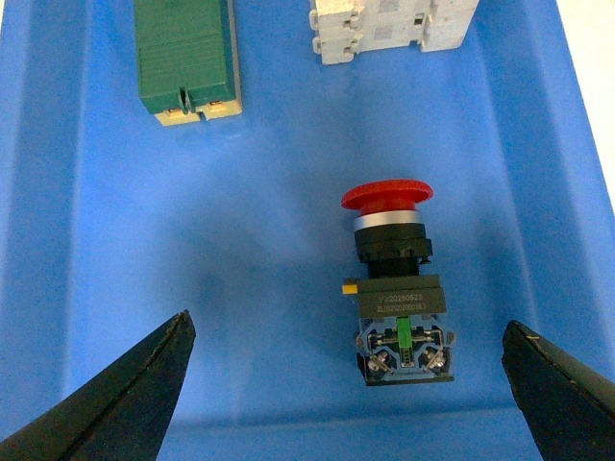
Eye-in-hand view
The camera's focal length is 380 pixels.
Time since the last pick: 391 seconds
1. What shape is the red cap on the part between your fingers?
Round, like a mushroom cap
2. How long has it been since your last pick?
It has been 391 seconds since my last pick.
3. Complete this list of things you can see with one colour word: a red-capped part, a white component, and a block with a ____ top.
Green
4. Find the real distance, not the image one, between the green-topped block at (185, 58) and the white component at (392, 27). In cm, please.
10.0 cm
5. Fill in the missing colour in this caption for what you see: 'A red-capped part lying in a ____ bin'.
Blue
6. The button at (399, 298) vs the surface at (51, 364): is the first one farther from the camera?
No
